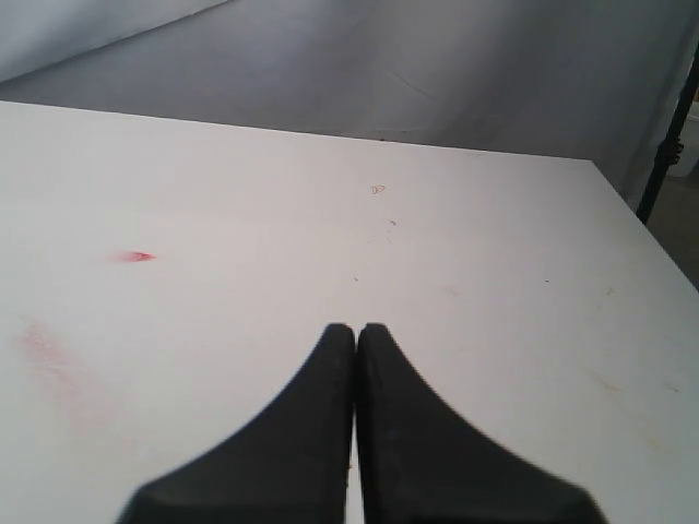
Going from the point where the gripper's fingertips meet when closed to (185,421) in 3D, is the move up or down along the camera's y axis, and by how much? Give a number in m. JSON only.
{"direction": "down", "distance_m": 0.071}

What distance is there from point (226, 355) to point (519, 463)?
314mm

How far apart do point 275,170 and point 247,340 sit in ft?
0.843

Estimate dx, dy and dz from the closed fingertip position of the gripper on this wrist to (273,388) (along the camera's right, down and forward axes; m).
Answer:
(-0.049, 0.059, 0.220)

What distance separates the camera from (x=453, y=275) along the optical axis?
46.0 cm

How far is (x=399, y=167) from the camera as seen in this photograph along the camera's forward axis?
0.627 meters

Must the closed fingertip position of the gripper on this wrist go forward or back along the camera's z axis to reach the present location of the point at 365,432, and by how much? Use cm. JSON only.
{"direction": "back", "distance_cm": 2.6}

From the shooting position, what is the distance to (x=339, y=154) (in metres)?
0.637

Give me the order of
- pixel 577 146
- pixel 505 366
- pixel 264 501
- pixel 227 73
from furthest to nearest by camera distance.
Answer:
pixel 577 146 > pixel 227 73 > pixel 505 366 > pixel 264 501

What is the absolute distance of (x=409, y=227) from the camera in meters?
0.517

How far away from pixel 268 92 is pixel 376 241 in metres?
0.556

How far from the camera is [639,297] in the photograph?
1.525 ft

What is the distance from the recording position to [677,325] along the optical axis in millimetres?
439

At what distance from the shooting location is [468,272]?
467 mm

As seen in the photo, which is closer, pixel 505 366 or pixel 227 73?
pixel 505 366

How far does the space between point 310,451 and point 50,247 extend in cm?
43.4

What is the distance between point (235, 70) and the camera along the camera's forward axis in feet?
3.050

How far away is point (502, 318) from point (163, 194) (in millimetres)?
331

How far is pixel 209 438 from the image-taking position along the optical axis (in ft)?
1.004

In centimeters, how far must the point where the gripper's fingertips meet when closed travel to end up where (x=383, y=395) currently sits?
3.7

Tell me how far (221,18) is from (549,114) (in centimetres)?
59.5

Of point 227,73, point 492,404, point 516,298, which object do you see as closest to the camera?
point 492,404

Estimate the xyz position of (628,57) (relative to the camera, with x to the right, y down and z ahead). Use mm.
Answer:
(475, -312, 923)

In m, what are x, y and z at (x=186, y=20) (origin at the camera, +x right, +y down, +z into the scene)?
(-0.265, -0.361, 0.886)

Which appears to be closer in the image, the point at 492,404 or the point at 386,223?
the point at 492,404

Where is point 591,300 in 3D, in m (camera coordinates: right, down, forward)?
(0.203, 0.050, 0.454)

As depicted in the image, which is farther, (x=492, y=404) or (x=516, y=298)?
(x=516, y=298)
